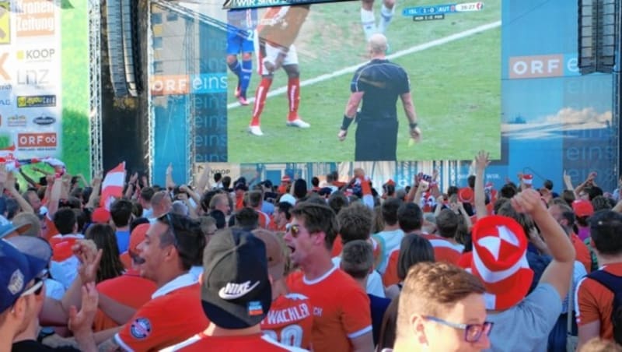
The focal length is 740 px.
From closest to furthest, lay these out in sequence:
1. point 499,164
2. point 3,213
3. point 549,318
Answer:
point 549,318 → point 3,213 → point 499,164

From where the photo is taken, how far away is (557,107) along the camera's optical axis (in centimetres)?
1441

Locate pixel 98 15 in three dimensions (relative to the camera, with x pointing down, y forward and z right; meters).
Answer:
(-3.69, 16.91, -4.88)

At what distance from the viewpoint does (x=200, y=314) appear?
2689 millimetres

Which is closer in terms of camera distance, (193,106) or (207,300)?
(207,300)

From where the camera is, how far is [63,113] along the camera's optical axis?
17.5 metres

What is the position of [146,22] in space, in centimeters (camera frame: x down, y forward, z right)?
(-359, 1722, -385)

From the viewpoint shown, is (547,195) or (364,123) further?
(364,123)

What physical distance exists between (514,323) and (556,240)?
35 cm

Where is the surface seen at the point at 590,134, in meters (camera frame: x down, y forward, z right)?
(-0.80, 14.18, 5.38)

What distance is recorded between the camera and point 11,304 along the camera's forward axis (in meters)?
1.93

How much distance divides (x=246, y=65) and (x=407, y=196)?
8147 mm

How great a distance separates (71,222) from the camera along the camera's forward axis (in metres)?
5.35

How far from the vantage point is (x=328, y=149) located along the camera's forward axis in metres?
15.9

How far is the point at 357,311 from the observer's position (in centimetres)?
315

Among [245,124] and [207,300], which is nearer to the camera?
[207,300]

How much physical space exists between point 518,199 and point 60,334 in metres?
1.89

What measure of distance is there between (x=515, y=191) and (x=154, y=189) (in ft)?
14.3

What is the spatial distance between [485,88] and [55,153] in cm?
1012

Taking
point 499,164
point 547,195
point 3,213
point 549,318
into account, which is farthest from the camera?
point 499,164

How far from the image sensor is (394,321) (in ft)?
10.1

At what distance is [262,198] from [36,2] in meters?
12.7

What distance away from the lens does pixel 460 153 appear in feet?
49.1
